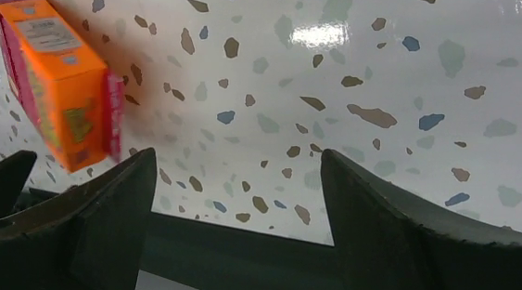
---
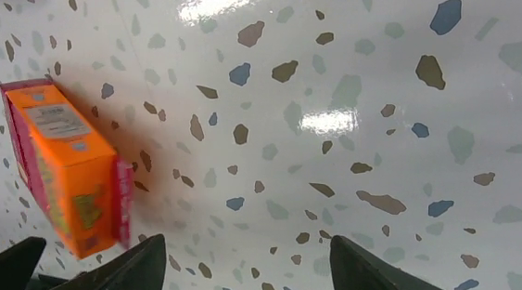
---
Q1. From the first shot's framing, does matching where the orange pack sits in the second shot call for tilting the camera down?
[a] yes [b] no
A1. b

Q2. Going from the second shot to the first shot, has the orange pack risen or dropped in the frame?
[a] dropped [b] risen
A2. b

